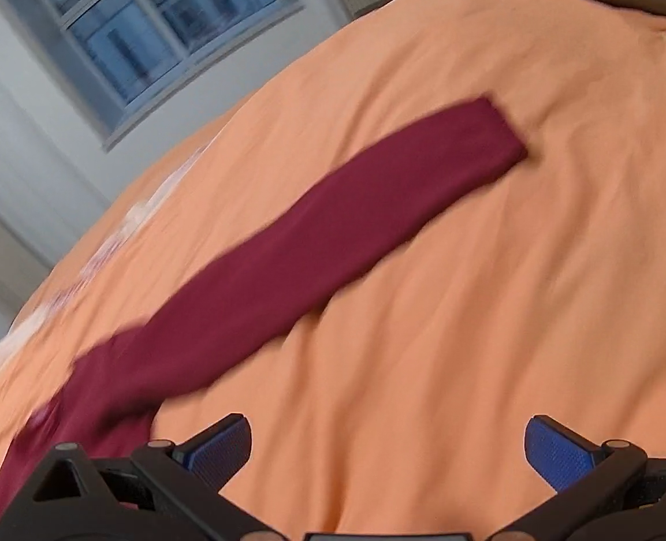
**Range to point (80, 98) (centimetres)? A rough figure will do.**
It's roughly 209 cm from the lens.

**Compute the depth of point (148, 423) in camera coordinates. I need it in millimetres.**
Maybe 349 mm.

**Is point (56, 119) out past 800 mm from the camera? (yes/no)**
Yes

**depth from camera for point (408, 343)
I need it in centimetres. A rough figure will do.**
23 cm or so.

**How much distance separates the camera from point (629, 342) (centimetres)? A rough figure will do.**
Depth: 16 cm.

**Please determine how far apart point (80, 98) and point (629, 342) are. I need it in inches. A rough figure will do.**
roughly 109 in

